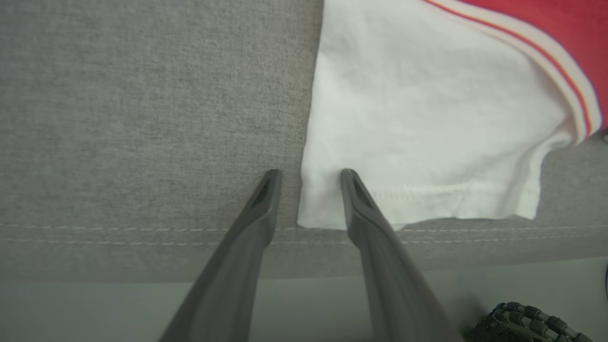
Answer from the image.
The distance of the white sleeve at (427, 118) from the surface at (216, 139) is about 0.09 m.
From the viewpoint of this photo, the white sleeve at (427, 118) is 0.11 m away.
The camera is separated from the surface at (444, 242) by 0.12 m.
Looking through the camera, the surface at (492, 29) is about 0.10 m away.
